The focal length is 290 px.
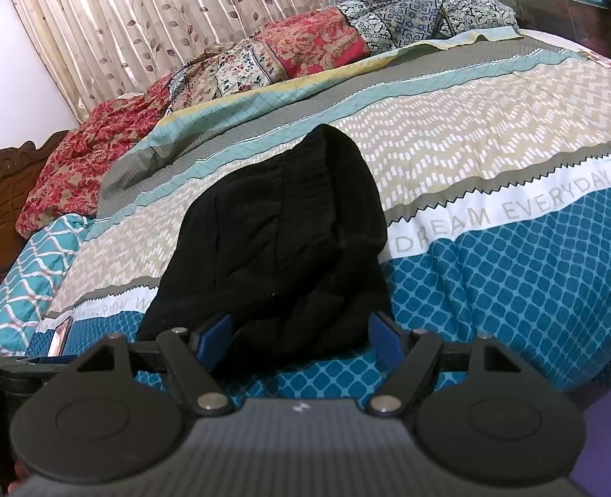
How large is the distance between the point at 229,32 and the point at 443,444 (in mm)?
1475

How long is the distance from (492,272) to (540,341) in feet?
0.20

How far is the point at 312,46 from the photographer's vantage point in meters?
0.61

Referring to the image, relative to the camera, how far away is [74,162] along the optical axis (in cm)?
84.2

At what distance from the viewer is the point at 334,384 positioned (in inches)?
6.73

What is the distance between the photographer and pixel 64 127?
3.501 feet

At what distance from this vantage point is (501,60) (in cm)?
38.8

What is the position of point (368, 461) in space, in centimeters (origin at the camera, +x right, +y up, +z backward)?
(1.1, -3.7, -4.0)

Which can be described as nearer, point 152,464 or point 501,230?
point 152,464

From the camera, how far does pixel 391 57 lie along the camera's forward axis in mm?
547

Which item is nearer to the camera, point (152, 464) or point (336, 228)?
point (152, 464)

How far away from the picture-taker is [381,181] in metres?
0.29

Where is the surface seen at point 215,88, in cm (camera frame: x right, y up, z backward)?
(-24.1, 43.0, -68.1)

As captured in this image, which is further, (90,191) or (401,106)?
(90,191)

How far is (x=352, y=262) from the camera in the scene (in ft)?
0.57

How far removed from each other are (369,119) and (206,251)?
31.4 centimetres

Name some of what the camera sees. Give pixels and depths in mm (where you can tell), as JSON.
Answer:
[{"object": "carved wooden headboard", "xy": [11, 172]}, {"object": "pants", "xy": [274, 247], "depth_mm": 203}]

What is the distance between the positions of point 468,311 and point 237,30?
4.633 feet
